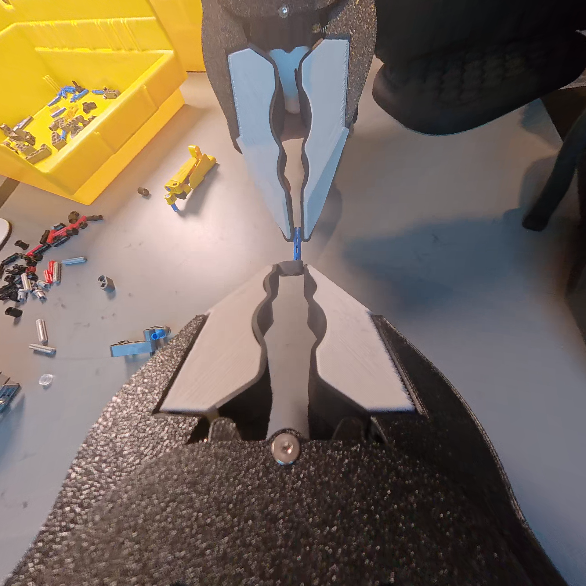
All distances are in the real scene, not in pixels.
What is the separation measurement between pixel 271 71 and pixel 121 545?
0.604 feet

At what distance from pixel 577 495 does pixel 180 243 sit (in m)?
0.294

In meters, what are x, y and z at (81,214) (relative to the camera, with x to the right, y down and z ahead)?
(-0.231, -0.086, 0.269)

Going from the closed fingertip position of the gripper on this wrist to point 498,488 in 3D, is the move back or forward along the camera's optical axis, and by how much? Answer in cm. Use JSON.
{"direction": "back", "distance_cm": 10.3}

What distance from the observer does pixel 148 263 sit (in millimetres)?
222

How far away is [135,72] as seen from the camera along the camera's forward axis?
319mm

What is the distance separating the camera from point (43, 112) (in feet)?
1.261

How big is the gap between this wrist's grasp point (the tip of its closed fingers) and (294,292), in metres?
0.035

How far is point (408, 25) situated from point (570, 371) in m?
0.297

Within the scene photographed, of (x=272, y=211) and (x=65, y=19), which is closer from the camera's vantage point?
(x=272, y=211)

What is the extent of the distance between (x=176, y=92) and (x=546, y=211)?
39.8 centimetres

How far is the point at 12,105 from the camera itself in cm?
36.4

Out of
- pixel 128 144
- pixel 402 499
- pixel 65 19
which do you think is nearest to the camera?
pixel 402 499

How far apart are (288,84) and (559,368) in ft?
0.754

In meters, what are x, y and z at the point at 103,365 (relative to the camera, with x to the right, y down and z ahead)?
(-0.143, 0.055, 0.186)

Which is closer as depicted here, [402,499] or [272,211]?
[402,499]

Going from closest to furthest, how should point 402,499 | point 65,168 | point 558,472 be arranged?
point 402,499, point 558,472, point 65,168

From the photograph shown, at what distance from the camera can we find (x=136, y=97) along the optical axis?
25.6cm

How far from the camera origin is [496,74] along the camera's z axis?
0.213 meters

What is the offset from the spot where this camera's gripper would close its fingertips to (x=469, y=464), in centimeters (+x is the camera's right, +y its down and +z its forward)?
(3.8, 5.2, -9.9)

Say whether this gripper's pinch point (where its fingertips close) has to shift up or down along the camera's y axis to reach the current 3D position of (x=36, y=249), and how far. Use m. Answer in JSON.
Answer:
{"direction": "up", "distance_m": 0.029}

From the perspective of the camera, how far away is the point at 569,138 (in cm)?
14.8

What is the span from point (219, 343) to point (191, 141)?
0.300 metres

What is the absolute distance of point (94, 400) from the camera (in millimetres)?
176

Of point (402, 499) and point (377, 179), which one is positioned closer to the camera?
point (402, 499)

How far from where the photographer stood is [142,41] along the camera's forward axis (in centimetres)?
28.2

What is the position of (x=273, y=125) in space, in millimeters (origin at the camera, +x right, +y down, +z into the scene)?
(-11, -94, 137)
